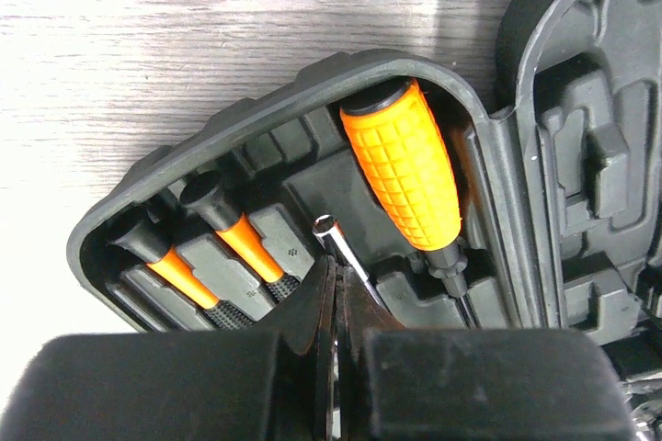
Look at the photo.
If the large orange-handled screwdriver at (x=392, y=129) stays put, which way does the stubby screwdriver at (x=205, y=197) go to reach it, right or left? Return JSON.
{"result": "right"}
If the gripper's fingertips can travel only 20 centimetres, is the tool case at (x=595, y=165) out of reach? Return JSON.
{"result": false}
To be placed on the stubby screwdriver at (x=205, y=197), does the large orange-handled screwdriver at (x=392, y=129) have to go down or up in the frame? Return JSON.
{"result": "down"}
